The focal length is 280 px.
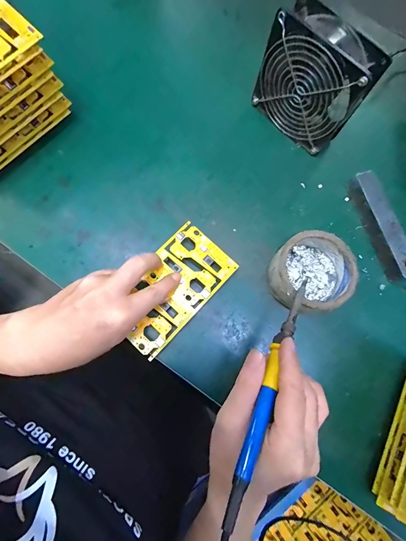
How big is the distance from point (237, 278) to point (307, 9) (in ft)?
0.96

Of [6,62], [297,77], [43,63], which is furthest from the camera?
[297,77]

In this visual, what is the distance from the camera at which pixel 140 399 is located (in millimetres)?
338

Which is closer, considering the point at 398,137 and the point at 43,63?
the point at 43,63

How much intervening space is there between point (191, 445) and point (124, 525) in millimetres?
87

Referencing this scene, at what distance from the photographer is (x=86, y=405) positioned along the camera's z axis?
33.0 centimetres

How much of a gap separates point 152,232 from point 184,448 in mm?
245

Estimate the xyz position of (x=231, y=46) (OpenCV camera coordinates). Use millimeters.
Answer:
(60, -461, 577)

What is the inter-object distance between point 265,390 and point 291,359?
3.4 centimetres

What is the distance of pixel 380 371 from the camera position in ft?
1.03

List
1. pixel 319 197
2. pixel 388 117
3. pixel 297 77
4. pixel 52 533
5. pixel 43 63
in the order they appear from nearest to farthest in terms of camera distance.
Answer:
pixel 52 533 → pixel 43 63 → pixel 297 77 → pixel 319 197 → pixel 388 117

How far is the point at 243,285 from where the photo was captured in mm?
329

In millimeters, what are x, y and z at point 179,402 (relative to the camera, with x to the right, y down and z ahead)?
(-28, 156, 332)

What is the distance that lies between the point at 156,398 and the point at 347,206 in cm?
34.0

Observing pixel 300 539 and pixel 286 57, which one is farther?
pixel 300 539

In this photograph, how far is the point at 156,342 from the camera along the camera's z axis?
292 mm

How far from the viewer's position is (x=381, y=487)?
0.888 feet

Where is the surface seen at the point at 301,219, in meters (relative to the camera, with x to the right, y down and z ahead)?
(0.125, -0.065, 0.356)

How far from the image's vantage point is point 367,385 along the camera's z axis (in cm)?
31.2

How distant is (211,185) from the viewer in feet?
1.18

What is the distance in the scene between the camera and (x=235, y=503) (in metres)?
0.20

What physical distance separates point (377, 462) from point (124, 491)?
262 mm

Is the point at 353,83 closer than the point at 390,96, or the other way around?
the point at 353,83
